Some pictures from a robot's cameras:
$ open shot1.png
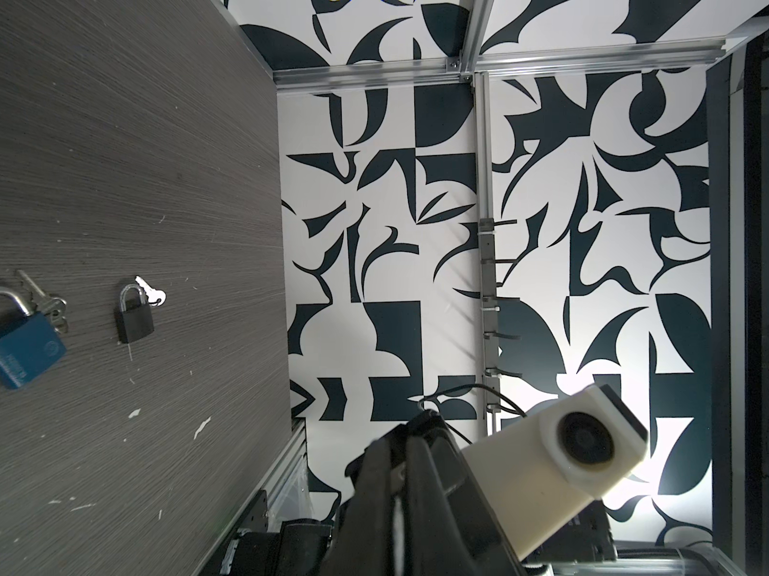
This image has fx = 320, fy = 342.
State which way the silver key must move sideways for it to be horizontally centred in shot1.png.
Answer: right
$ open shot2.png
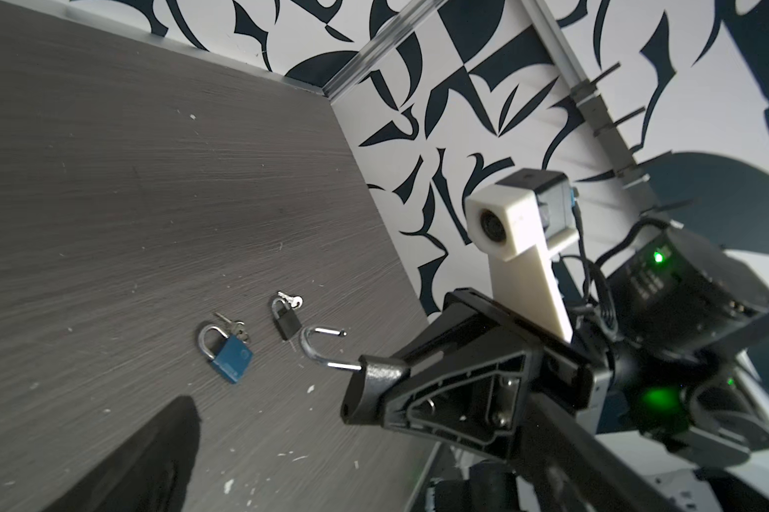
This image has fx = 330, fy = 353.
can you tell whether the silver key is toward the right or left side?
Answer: left
